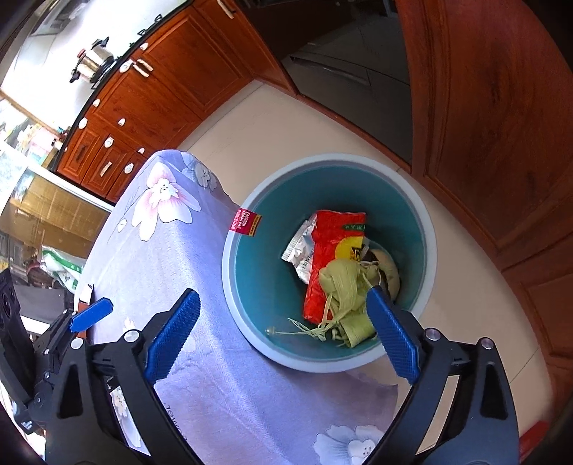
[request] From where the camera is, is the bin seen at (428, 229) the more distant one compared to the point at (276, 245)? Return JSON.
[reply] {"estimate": false}
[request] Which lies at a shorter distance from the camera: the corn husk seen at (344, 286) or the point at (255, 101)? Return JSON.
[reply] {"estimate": "corn husk seen at (344, 286)"}
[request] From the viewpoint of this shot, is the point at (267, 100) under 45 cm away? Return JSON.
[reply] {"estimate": false}
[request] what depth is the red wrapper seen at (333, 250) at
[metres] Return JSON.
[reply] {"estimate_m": 0.338}
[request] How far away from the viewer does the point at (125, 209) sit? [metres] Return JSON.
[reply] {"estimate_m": 0.359}
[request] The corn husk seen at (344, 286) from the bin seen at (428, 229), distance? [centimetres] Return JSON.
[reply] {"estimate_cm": 13.8}
